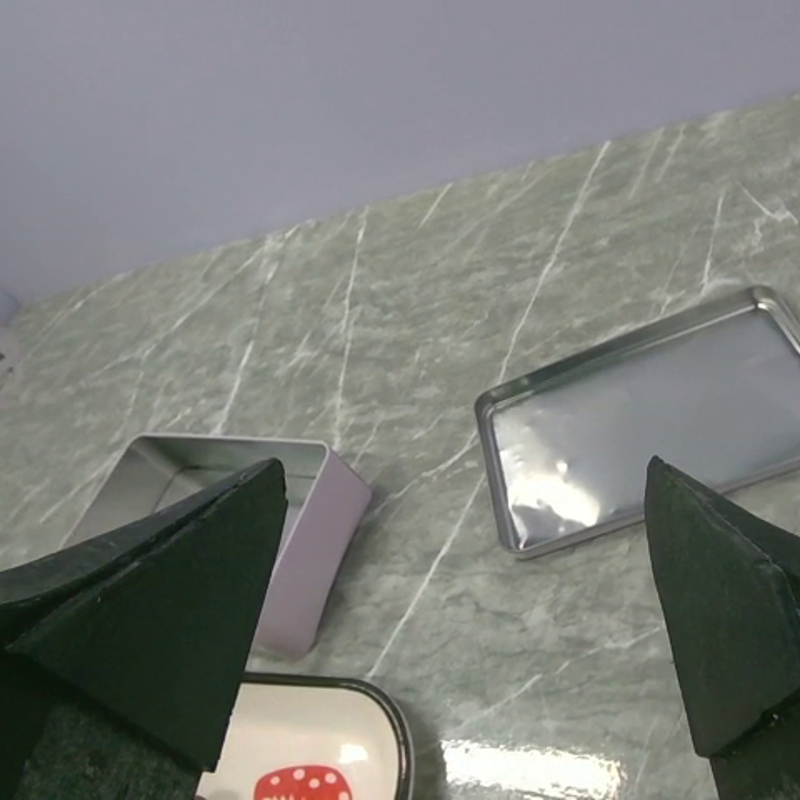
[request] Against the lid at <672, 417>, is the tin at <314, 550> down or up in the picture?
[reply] down
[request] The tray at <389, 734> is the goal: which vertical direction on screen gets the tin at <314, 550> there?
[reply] down
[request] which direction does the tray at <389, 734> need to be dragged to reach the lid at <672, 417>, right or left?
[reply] right
